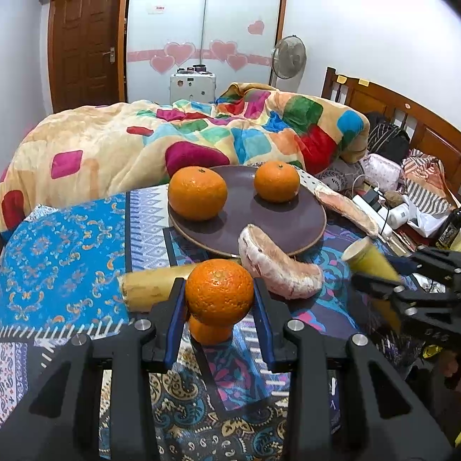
more remote of the colourful quilt at (82,154) and the dark round plate at (295,225): the colourful quilt
the small orange at (277,179) z distance from camera: 10.4 inches
object width the small orange at (277,179): 2.4 inches
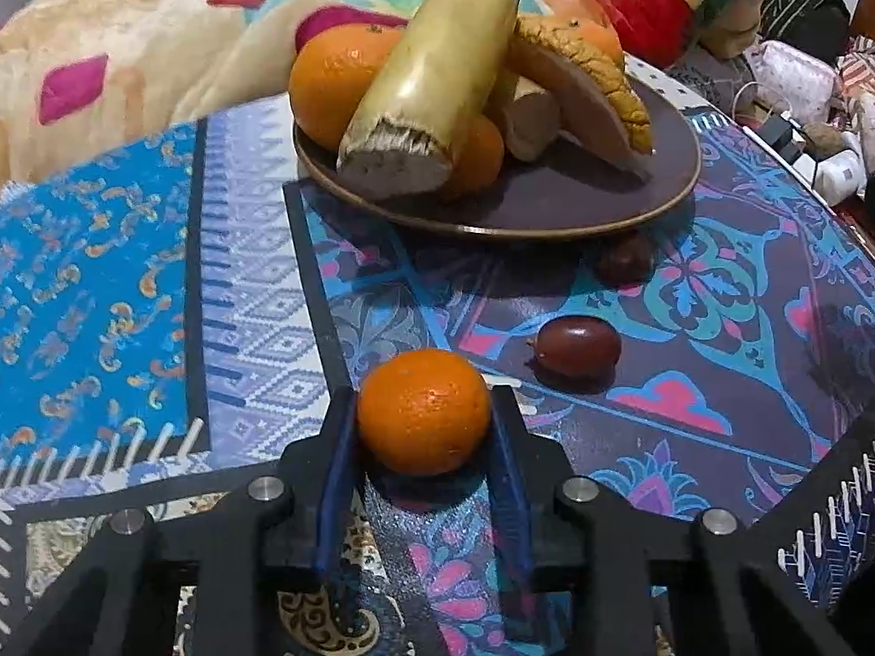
more remote of the brown plate at (561,197) and the patterned cloth at (108,59): the patterned cloth
the small orange at (425,404) z distance from camera: 4.1 inches
